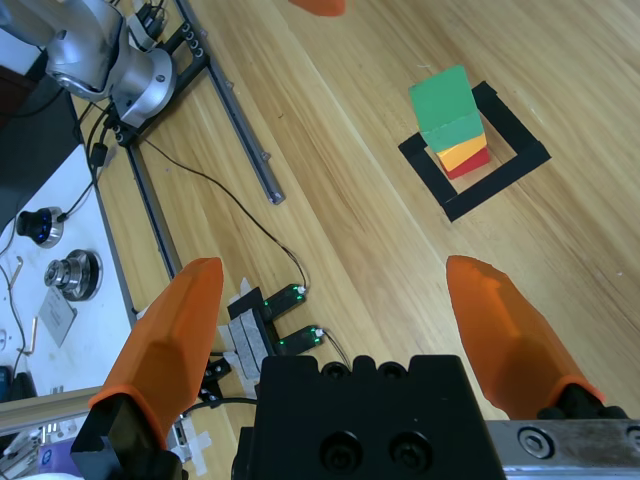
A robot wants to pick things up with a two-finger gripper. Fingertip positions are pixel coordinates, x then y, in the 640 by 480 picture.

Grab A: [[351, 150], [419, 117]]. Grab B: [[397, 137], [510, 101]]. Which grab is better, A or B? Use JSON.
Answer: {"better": "B", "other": "finger_hits_object"}

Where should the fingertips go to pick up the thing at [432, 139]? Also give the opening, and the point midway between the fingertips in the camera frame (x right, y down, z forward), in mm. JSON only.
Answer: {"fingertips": [[412, 137], [492, 103]], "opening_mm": 62, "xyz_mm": [102, -98, 302]}

